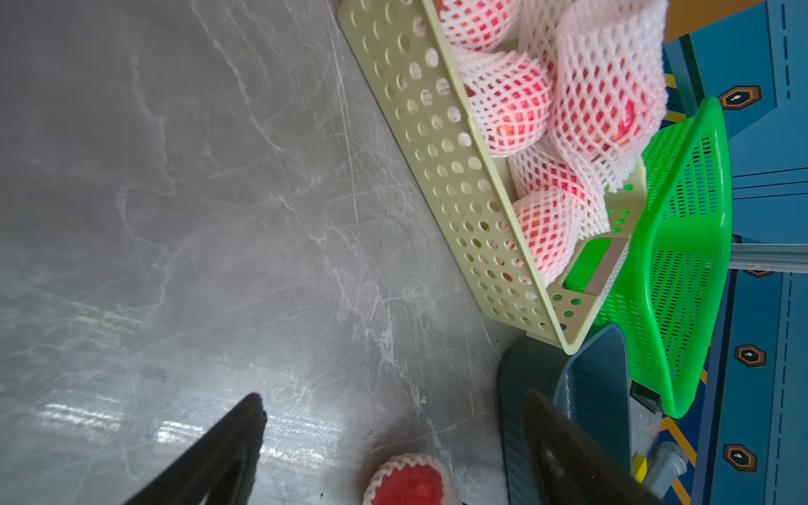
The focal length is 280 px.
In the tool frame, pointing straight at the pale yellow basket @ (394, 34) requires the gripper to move up.
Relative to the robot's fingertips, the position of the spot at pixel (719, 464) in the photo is lower.
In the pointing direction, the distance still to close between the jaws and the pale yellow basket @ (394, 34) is 5 in.
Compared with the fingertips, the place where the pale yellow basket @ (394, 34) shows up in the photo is higher.
